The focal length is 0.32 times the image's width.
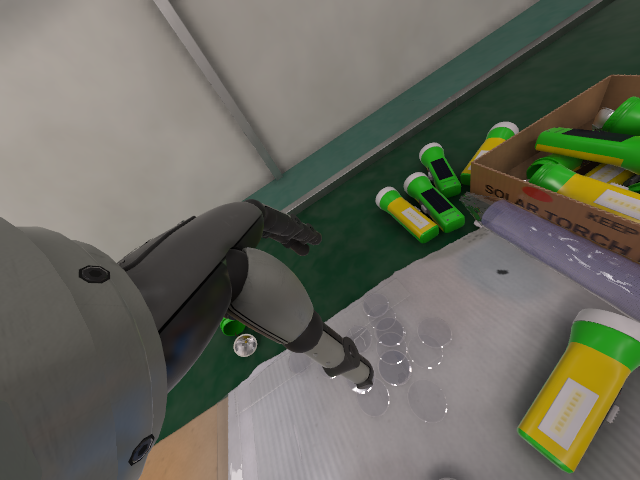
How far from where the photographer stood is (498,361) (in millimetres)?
269

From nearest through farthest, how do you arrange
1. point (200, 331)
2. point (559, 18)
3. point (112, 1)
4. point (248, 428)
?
point (200, 331) < point (248, 428) < point (112, 1) < point (559, 18)

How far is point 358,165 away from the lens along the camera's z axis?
0.658m

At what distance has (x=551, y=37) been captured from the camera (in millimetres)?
659

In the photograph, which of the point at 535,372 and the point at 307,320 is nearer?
the point at 307,320

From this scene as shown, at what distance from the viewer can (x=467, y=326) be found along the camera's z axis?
0.305m

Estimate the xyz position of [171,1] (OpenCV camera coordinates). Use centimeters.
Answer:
(-37.2, -59.8, 56.9)

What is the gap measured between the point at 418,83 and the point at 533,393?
3.341 ft

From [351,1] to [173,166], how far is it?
767mm

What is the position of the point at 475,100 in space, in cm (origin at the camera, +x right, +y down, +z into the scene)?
(44.4, -39.8, 64.8)

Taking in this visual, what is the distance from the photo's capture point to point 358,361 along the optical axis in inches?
4.23

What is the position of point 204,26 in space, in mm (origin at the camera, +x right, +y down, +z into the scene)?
(-312, -577, 614)

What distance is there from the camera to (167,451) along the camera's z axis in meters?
0.376

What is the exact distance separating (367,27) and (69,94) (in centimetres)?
88.6

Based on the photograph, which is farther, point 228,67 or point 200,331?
point 228,67

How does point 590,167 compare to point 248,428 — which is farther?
point 590,167

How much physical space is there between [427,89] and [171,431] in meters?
1.171

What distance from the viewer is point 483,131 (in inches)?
21.65

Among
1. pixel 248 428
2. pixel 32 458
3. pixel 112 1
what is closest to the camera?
pixel 32 458

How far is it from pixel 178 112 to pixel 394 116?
2.300 ft

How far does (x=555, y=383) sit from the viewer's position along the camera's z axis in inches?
8.52

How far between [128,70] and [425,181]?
2.666ft

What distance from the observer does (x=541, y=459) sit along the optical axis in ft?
0.699
